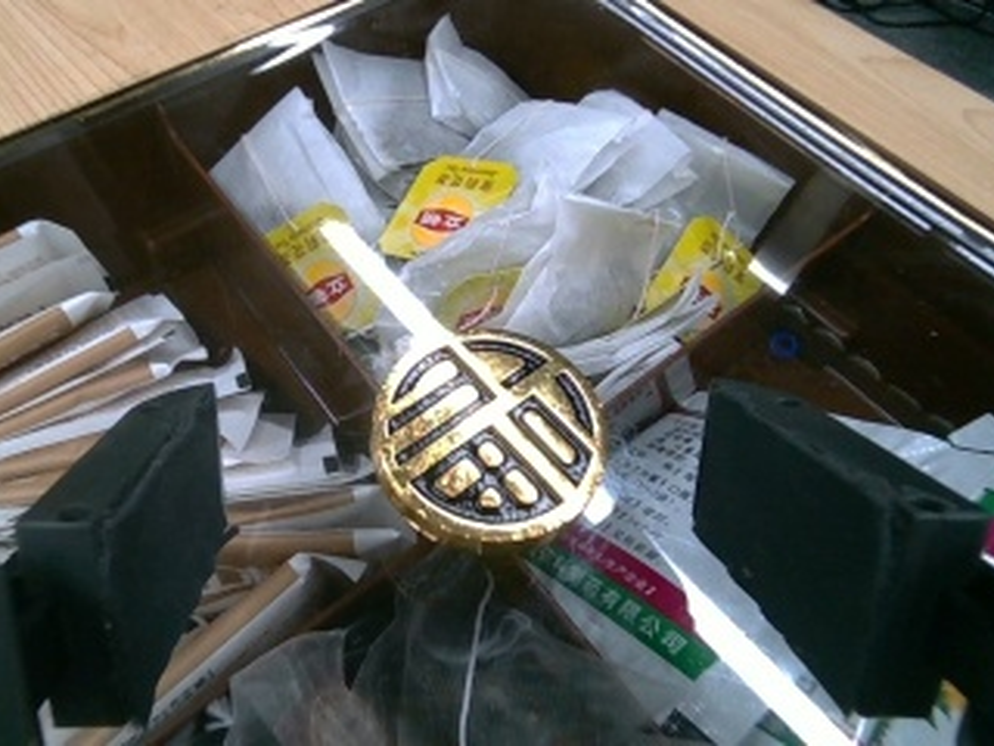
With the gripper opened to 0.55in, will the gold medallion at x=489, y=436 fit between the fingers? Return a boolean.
false
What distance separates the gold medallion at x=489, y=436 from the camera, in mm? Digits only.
94
